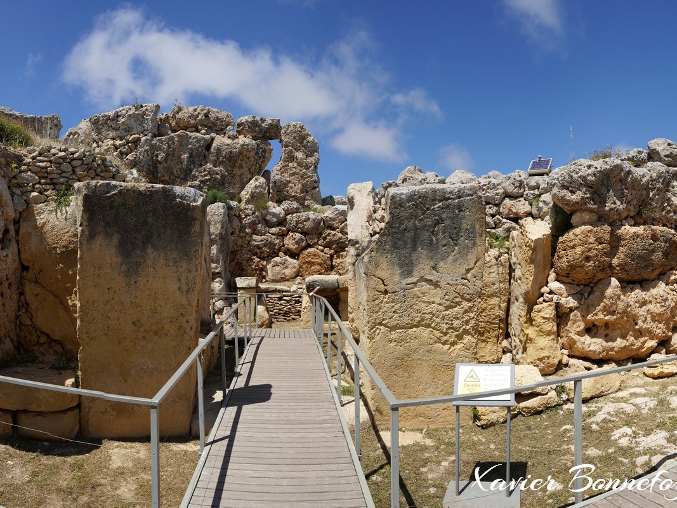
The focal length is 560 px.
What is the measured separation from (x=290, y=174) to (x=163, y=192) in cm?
1025

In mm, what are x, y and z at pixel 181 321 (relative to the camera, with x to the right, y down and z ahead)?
(-1924, 826, 6820)

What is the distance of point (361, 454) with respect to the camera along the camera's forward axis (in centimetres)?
570

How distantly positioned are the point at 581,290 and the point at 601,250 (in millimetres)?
551

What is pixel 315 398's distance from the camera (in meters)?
6.57

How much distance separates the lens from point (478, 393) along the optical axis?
3.99m

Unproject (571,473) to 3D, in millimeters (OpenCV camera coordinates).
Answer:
(2048, 1926, 5023)

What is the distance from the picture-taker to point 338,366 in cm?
617

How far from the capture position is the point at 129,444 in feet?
22.4

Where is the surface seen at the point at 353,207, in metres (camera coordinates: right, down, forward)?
(0.20, -0.64, 7.75)

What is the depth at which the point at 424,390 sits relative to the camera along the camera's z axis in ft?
22.0

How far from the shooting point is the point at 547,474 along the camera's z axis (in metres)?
5.13

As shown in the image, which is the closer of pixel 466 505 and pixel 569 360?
pixel 466 505

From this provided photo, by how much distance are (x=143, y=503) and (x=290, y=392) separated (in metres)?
2.06

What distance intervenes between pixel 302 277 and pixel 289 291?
102 centimetres

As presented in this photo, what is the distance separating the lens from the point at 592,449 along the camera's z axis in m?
5.37

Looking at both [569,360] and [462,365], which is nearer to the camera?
[462,365]

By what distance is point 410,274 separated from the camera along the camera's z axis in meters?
6.63

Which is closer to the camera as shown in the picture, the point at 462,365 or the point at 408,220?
the point at 462,365

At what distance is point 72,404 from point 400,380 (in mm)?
4107

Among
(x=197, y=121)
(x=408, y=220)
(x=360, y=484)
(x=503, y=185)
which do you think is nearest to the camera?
(x=360, y=484)

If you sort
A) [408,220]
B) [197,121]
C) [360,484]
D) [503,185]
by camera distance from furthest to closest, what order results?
[197,121] > [503,185] > [408,220] > [360,484]

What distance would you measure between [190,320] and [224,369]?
74 cm
